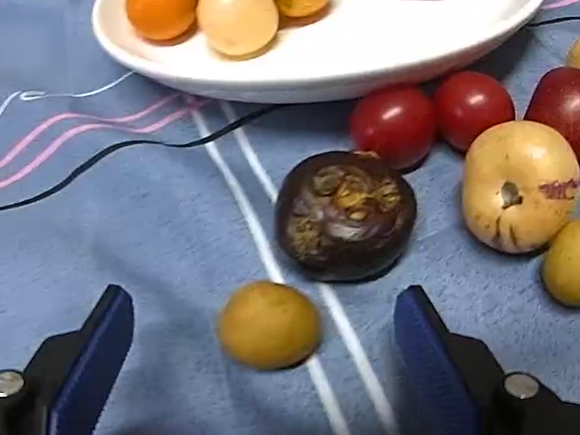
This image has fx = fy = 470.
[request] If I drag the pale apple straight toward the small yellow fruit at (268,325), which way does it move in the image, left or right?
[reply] left
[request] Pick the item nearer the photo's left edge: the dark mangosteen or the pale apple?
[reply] the dark mangosteen
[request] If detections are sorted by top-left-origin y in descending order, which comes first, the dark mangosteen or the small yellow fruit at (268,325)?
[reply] the small yellow fruit
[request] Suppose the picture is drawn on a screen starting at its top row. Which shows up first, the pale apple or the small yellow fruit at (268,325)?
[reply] the pale apple
